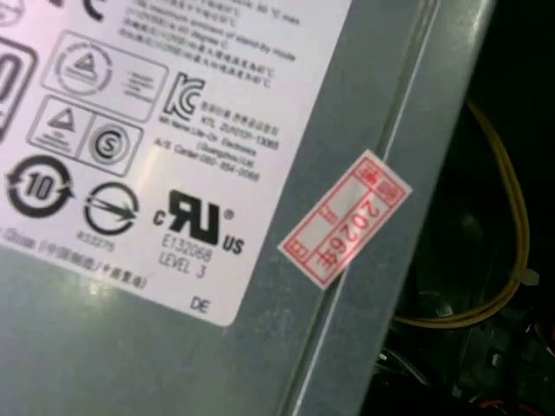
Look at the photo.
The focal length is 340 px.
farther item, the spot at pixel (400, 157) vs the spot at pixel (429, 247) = spot at pixel (429, 247)
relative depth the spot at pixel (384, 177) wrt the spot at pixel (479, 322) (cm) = -9
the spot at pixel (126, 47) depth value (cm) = 4
